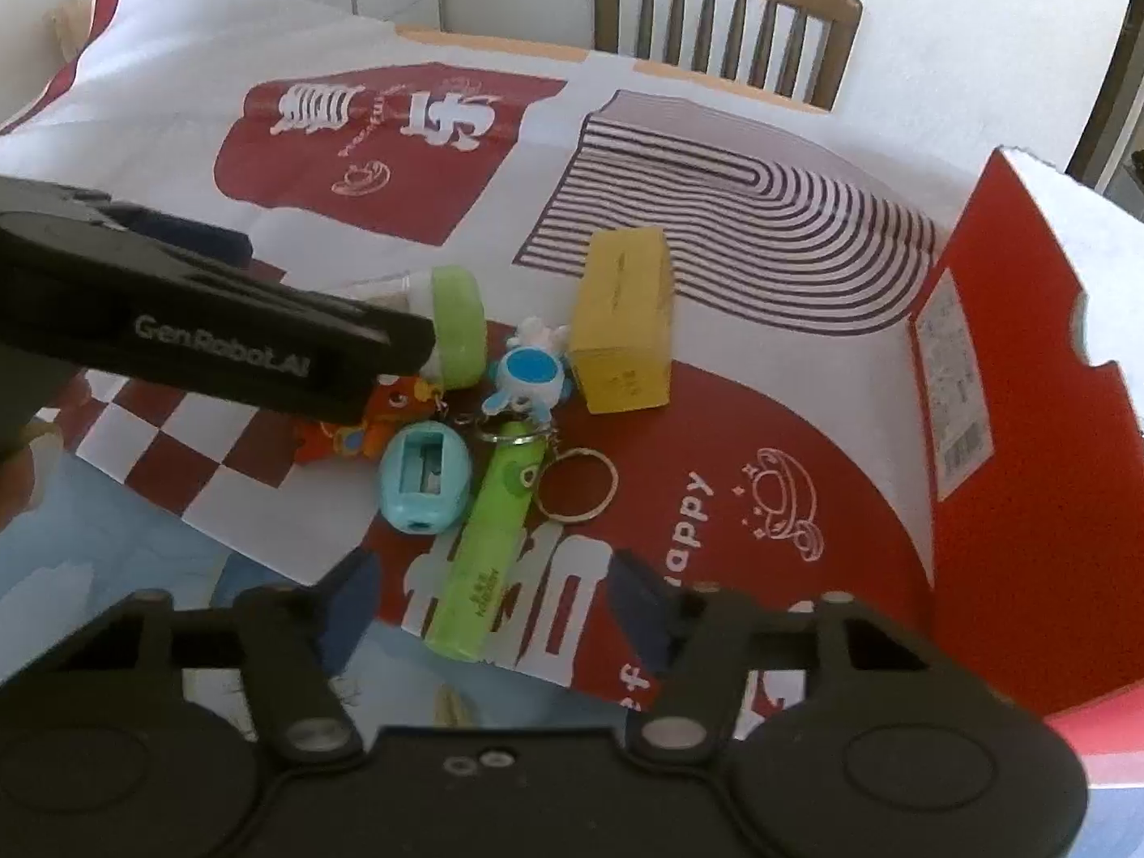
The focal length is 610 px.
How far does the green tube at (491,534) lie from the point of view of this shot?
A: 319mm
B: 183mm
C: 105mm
B
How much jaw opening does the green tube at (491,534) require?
18mm
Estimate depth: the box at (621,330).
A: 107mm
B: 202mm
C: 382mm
B
